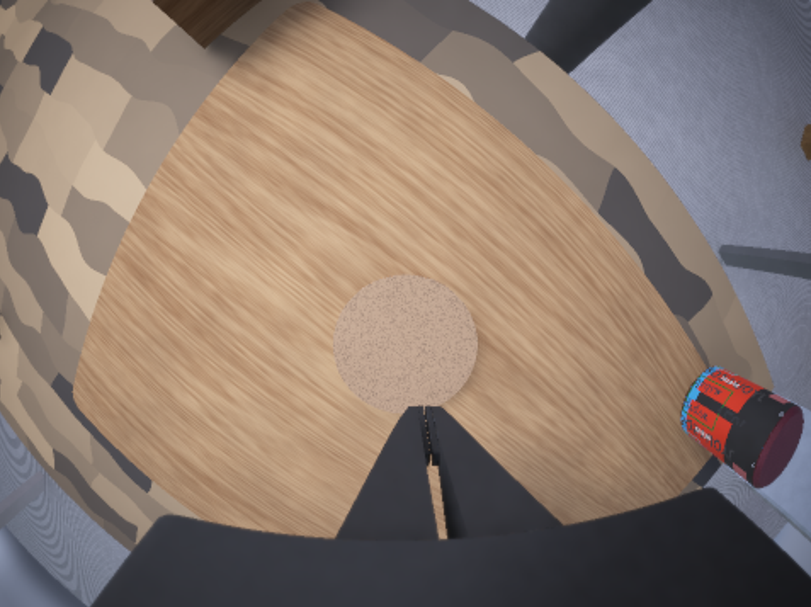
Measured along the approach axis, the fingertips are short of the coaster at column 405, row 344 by 3.3 inches.
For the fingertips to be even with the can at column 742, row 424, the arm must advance 0.6 inches.
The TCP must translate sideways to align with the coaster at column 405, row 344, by 0.3 inches left.
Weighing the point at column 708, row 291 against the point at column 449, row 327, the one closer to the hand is the point at column 449, row 327.
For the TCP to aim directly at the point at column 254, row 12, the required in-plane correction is 4.9 inches left and 10.5 inches up.
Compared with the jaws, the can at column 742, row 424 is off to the right.
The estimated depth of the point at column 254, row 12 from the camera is 7.0 inches.
